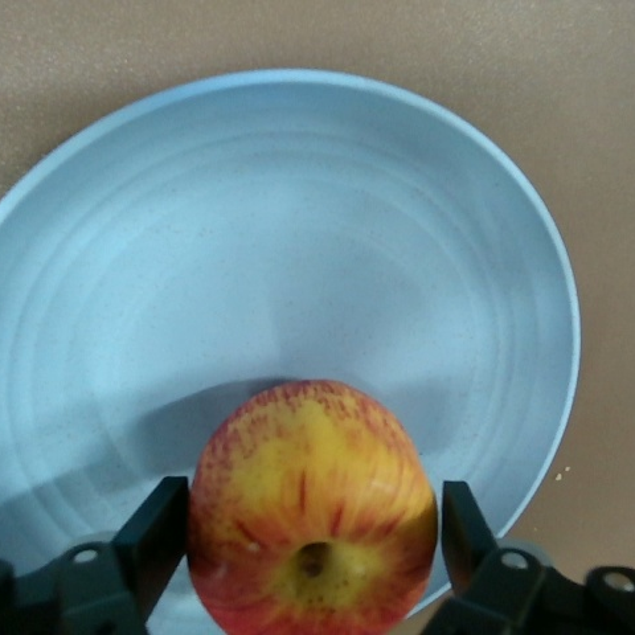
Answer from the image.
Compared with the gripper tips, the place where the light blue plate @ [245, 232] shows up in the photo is higher.
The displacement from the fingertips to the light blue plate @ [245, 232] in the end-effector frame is 0.8 inches left, 3.6 inches up and 0.1 inches forward.
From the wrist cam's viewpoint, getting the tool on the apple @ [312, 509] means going up.
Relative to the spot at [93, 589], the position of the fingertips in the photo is higher.
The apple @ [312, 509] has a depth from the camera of 4.8 inches.
